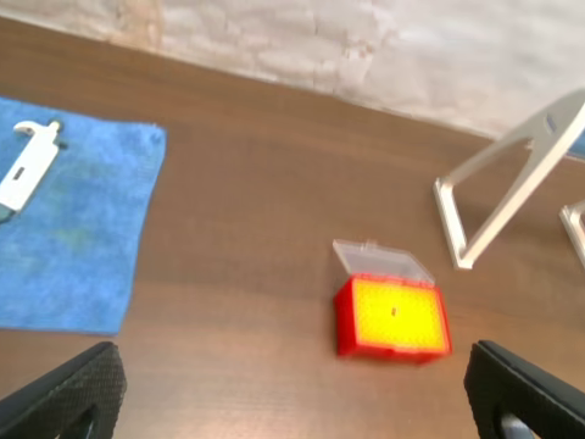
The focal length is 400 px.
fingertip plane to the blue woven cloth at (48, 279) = 26.4cm
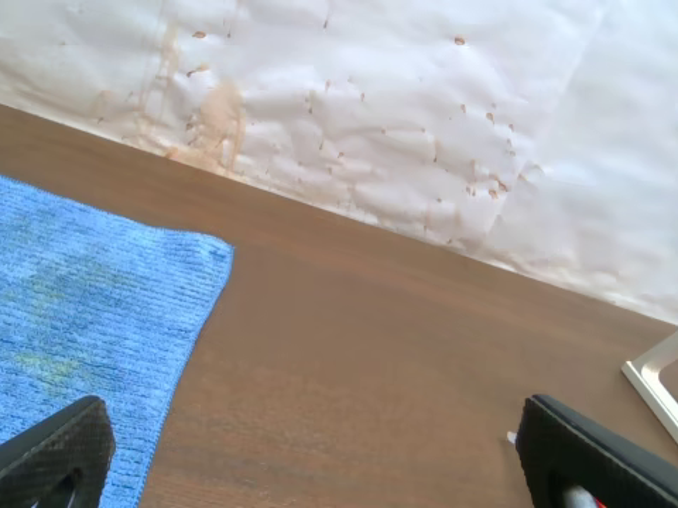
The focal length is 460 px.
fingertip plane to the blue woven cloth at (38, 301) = 19.0cm
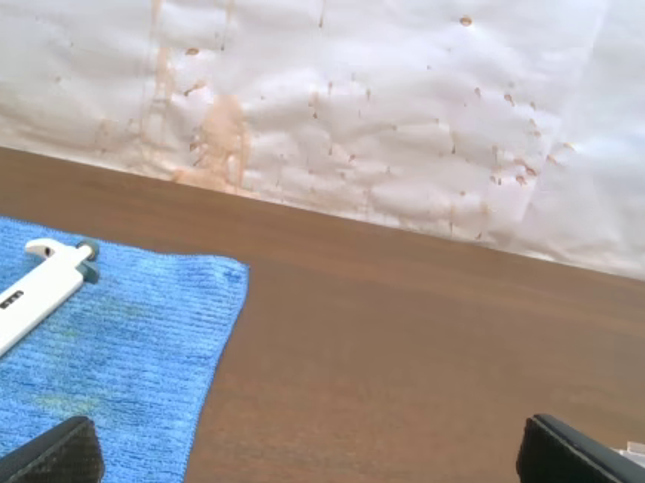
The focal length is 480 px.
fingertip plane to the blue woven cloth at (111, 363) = 18.3cm
